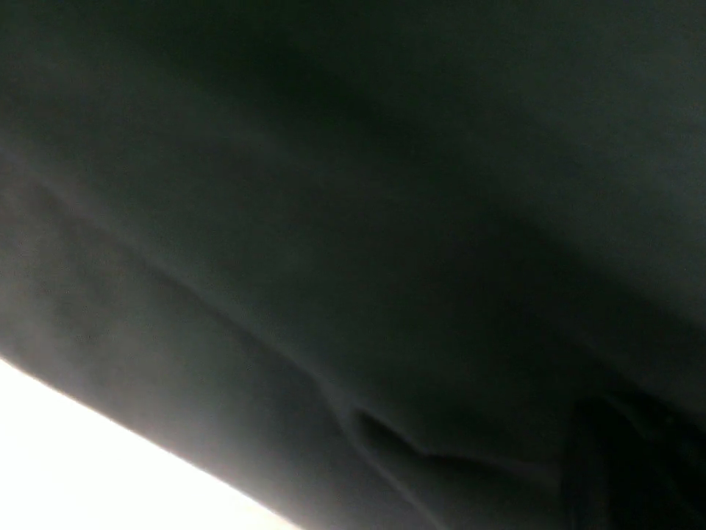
The surface at (x=396, y=174) lies at a distance from the surface at (x=657, y=322) of about 52 millimetres.
In the depth comparison of the surface at (x=299, y=26) and the surface at (x=10, y=176), the closer one is the surface at (x=299, y=26).
The z-distance from the camera to the surface at (x=357, y=333) is 127 millimetres.
In camera coordinates, the surface at (x=599, y=133) has a depth of 103 millimetres.
The surface at (x=657, y=322) sits 114 millimetres from the camera.
The z-distance from the camera to the surface at (x=77, y=210) is 128 millimetres.
Seen from the camera, the surface at (x=396, y=174) lies at a depth of 113 millimetres.
